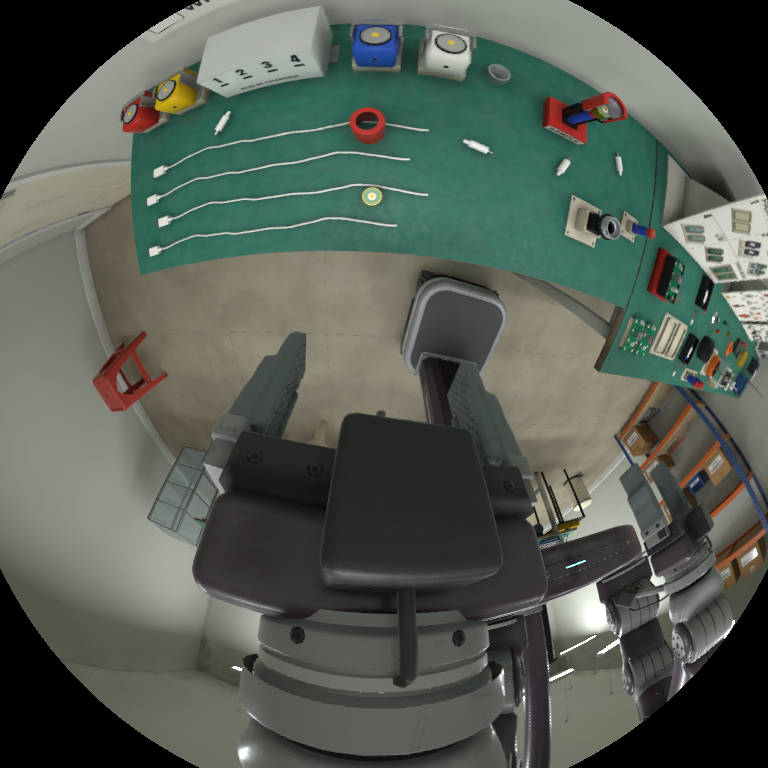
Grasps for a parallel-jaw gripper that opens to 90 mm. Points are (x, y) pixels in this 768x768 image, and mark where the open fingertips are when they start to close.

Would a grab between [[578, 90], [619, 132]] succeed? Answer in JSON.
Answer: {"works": true}

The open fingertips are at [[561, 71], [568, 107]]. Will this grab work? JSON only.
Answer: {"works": false, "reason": "misses"}

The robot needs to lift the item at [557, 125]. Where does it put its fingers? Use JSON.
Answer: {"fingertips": [[589, 89], [612, 128]]}

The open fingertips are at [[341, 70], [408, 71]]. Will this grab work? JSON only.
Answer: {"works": false, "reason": "misses"}

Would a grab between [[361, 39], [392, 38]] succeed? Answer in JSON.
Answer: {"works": false, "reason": "too_narrow"}

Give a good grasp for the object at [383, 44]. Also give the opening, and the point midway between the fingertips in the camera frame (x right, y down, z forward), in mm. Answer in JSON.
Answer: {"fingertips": [[344, 45], [409, 45]], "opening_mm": 83, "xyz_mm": [-9, -430, 109]}

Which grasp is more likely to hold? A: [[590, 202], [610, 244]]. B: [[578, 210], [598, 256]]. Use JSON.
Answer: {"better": "A", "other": "slips"}

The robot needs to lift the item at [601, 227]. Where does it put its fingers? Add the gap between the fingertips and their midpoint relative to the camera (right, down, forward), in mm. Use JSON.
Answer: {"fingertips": [[599, 244], [600, 206]], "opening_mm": 64, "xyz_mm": [337, -246, 243]}

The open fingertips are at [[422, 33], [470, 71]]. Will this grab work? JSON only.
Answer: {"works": true}

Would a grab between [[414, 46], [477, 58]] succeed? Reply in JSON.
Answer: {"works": true}

